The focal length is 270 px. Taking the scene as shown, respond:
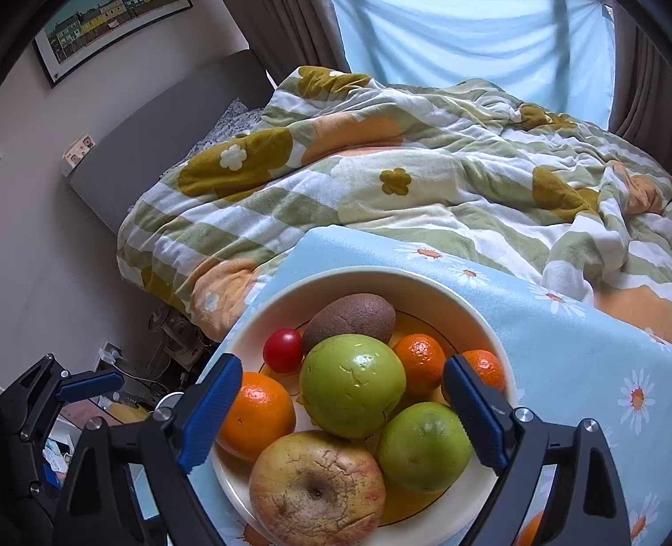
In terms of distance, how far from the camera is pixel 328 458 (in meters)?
0.104

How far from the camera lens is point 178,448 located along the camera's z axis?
0.059 metres

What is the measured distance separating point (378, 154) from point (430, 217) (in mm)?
199

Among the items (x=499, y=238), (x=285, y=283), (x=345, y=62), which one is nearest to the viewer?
(x=285, y=283)

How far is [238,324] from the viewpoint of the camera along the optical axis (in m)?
0.235

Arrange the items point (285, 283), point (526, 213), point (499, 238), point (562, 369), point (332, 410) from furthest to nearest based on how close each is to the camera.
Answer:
1. point (526, 213)
2. point (499, 238)
3. point (285, 283)
4. point (562, 369)
5. point (332, 410)

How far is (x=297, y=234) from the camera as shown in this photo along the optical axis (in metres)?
0.571

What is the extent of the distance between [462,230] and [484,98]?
0.666 meters

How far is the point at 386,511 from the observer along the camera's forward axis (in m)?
0.116

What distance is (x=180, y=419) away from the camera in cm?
6.7

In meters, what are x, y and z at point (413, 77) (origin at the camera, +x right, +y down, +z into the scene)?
(0.372, -0.964, 1.035)

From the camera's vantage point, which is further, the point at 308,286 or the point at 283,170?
the point at 283,170

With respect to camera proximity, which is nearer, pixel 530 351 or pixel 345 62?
pixel 530 351

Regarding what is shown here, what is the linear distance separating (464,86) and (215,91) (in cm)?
105.9

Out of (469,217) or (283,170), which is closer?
(469,217)

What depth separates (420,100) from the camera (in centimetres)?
58.6

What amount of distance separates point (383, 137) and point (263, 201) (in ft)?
1.137

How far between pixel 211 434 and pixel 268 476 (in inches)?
1.72

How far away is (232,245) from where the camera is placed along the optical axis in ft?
1.940

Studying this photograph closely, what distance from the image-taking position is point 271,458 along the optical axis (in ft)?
0.347

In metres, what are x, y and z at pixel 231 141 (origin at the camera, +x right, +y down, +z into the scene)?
(-0.296, -0.375, 0.662)

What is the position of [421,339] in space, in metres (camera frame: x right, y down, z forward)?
(0.049, 0.038, 0.148)

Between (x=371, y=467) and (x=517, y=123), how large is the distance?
96.6 centimetres
